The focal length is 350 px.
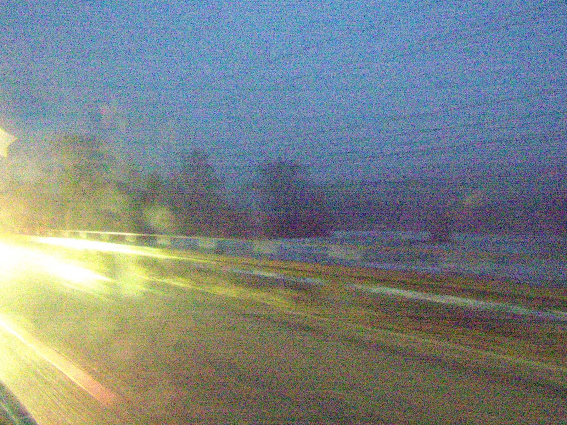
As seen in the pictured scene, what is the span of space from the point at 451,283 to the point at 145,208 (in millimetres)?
70461

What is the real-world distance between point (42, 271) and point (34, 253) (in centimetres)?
777

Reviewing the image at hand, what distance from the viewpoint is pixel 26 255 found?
55.5 feet

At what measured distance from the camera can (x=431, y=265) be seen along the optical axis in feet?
84.2

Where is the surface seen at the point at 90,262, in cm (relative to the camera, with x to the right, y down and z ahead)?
(-692, 176, 1257)

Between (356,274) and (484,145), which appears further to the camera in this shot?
(356,274)

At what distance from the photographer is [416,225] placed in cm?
702

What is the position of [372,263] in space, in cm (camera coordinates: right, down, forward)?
(668, 369, 2651)

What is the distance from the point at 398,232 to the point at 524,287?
1424 cm

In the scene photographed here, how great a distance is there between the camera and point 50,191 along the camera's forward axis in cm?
7652

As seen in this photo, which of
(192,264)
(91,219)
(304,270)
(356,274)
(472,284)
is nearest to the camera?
(192,264)

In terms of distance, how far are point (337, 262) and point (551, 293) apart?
43.6 ft

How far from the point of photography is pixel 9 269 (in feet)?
35.3

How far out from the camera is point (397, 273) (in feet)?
70.7

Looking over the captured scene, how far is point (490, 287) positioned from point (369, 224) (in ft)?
45.9

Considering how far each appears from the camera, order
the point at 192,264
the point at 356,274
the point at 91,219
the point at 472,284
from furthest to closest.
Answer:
the point at 91,219
the point at 356,274
the point at 472,284
the point at 192,264

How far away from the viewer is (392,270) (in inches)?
911

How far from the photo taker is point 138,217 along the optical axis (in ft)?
236

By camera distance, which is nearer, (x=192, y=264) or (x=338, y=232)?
(x=338, y=232)

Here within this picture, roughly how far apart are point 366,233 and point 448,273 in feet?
49.4

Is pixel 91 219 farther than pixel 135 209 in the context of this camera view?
No

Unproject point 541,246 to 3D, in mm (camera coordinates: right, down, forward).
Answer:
(4068, 523, 5656)

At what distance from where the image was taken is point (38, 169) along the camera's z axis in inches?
2946
